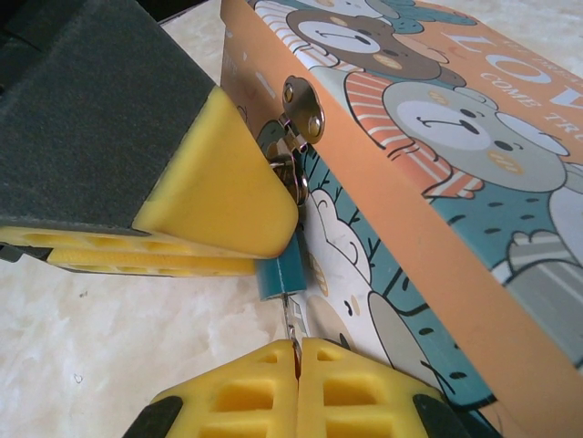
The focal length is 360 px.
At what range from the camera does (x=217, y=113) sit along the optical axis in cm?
7.6

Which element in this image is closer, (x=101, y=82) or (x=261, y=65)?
(x=101, y=82)

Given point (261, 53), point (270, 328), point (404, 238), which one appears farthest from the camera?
point (270, 328)

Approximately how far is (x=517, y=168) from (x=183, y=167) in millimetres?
69

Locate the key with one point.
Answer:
[287,309]

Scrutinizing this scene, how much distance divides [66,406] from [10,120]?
0.182m

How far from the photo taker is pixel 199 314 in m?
0.203

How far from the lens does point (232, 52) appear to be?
135mm

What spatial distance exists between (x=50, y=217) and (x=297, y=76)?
64 mm

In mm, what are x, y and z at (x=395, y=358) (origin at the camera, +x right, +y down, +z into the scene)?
(22, 29, 77)

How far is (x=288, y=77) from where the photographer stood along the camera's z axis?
0.311ft

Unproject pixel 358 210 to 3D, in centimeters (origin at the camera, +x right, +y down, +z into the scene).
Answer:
(1.5, -0.3, 8.2)

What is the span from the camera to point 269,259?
0.320ft

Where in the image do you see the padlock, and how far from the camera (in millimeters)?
(279,271), 96 millimeters

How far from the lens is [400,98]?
8.5cm

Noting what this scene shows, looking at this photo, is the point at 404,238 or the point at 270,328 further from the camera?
the point at 270,328

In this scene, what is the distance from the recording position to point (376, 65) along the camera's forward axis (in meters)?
0.097

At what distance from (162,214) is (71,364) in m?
0.187

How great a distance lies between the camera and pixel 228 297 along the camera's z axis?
20.5 centimetres
